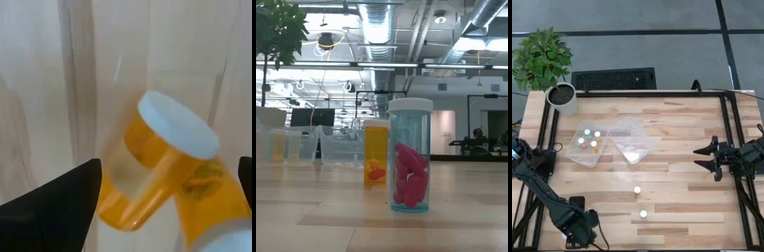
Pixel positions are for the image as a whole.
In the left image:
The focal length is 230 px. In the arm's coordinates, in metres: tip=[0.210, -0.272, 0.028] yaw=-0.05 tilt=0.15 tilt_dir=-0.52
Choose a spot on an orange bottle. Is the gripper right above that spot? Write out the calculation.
Orange bottle: pixel (140, 174)
Spot straight below the gripper: (169, 167)
Gap right in the picture: about -0.014 m
Gap up in the picture: about 0.000 m
Picture right, in the arm's axes = (cos(yaw), sin(yaw)) = (cos(-0.05), sin(-0.05)) = (0.999, -0.050)
Picture up, in the arm's axes = (-sin(yaw), cos(yaw)) = (0.050, 0.999)
Move = gap right * picture right + gap up * picture up = -0.014 * (0.999, -0.050) + 0.000 * (0.050, 0.999) = (-0.014, 0.001) m
Target = tip + move = (0.210, -0.272) + (-0.014, 0.001) = (0.196, -0.271) m
Distance to move = sqrt((-0.014)^2 + 0.001^2) = 0.014 m
Lined up (within 0.02 m)? 0.014 < 0.02, so yes
